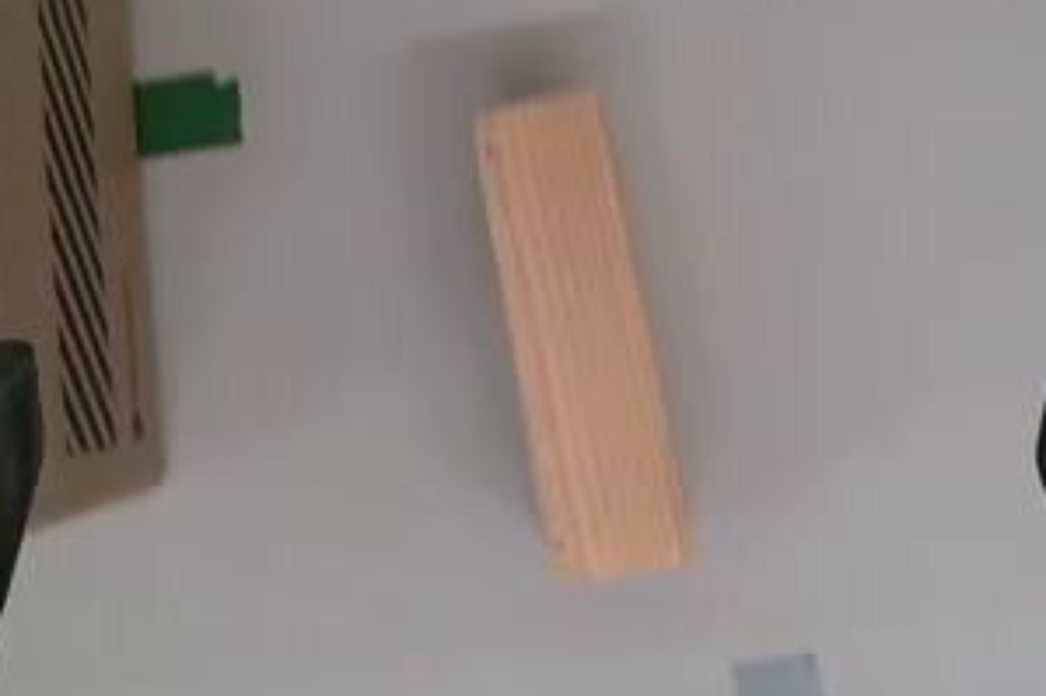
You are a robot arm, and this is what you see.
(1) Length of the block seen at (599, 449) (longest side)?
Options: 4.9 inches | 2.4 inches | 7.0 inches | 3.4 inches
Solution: 4.9 inches
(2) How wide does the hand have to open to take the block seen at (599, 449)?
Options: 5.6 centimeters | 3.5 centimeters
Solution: 3.5 centimeters
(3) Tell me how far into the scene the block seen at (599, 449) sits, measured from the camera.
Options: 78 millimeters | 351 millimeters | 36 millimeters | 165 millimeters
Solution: 351 millimeters
